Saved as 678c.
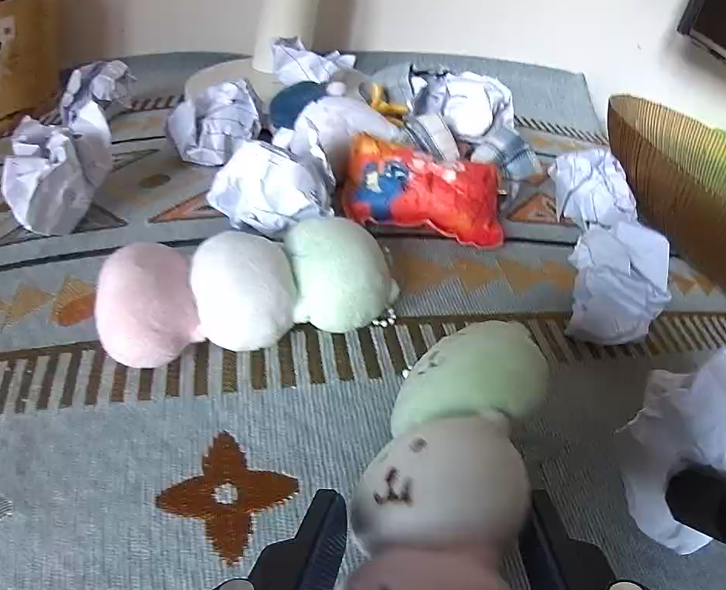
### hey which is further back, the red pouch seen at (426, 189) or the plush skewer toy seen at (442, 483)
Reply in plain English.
I'd go with the red pouch.

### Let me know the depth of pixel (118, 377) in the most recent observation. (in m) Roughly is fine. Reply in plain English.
The depth is 0.16 metres.

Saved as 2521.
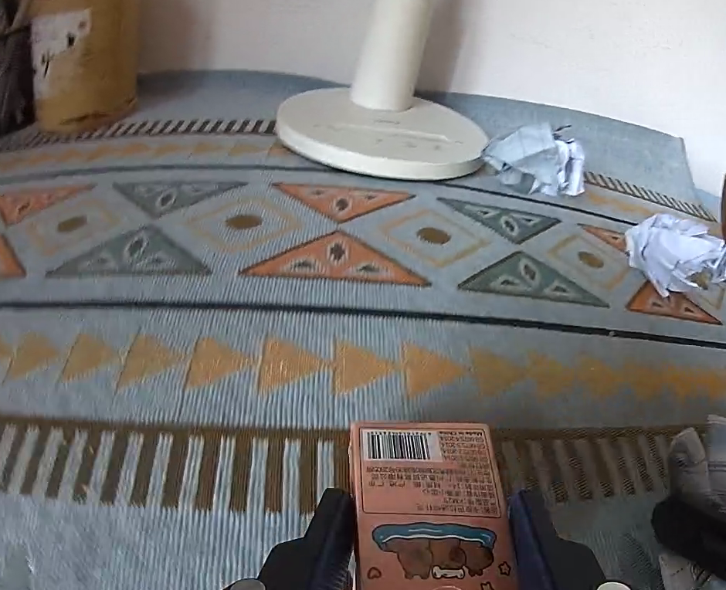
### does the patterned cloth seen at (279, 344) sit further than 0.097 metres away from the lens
Yes.

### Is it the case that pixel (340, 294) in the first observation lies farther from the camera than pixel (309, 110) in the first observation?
No.

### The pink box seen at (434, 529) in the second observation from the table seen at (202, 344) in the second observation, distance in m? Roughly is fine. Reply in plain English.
About 0.11 metres.

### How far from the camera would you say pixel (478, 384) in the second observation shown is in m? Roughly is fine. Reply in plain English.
Roughly 0.17 metres.

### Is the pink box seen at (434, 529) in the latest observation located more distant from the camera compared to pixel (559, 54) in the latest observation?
No.

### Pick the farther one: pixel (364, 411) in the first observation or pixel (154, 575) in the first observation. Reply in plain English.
That's pixel (364, 411) in the first observation.

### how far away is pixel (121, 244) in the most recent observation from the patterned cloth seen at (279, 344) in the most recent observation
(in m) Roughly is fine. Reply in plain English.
That's roughly 0.11 metres.

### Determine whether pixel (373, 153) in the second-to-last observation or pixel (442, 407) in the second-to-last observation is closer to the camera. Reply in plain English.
Pixel (442, 407) in the second-to-last observation is closer to the camera.

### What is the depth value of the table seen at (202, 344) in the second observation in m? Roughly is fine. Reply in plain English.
Roughly 0.17 metres.

